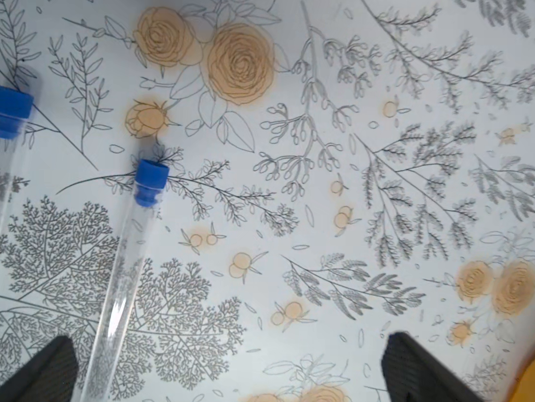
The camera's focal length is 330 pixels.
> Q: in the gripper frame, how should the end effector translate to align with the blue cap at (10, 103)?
For a straight-on approach to the blue cap at (10, 103), shift the end effector 9.2 centimetres to the left and 4.7 centimetres up.
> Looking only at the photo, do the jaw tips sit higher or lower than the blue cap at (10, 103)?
In the photo, the jaw tips appear lower than the blue cap at (10, 103).
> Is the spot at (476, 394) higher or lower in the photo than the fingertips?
The spot at (476, 394) is lower in the photo.
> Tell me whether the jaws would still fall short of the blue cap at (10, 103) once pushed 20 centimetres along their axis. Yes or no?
no
